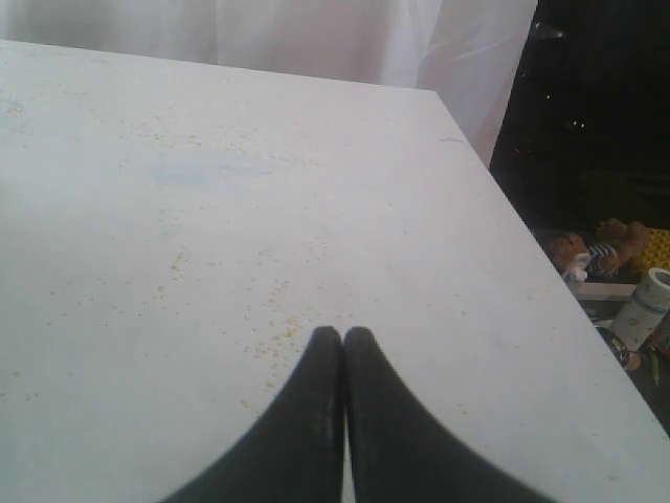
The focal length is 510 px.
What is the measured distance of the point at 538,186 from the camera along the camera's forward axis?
2200 mm

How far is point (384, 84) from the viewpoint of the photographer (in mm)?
813

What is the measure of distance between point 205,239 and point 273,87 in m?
0.330

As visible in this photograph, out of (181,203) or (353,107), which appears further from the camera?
(353,107)

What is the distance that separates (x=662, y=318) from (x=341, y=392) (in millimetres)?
1366

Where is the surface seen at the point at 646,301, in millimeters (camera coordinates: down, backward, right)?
(163, -1202, 721)

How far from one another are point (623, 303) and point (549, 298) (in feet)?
4.002

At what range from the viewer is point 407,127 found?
2.082 ft

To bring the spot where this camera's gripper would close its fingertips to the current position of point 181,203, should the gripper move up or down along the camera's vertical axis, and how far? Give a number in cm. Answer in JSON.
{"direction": "up", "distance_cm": 5.6}

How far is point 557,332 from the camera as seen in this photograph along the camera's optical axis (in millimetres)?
376

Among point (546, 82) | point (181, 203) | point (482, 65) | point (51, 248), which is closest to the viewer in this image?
point (51, 248)

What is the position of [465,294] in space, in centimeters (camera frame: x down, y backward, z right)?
(4.9, -39.5, 10.0)

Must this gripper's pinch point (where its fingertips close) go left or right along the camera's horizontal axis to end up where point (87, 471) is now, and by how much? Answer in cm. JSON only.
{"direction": "left", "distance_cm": 11.9}

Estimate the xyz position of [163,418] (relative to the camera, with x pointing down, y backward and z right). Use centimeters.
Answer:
(10.0, -27.6, -9.0)

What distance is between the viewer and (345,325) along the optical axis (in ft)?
1.153

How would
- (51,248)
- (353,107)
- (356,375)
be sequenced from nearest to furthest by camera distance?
(356,375) → (51,248) → (353,107)

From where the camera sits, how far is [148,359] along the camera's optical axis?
0.304 meters

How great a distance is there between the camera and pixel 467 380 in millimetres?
328

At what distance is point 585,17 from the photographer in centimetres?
274.3

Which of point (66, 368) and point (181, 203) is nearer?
point (66, 368)

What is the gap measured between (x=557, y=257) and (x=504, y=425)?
1.456m

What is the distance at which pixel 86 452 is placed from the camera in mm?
256

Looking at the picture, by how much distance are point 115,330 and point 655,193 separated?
2.540 meters

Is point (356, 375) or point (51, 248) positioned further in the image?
point (51, 248)

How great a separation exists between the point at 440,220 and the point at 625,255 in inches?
53.98

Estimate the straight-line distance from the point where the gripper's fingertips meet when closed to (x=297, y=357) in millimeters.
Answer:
209

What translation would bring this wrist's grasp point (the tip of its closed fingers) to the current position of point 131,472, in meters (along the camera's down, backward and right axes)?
(0.083, -0.132, -0.099)
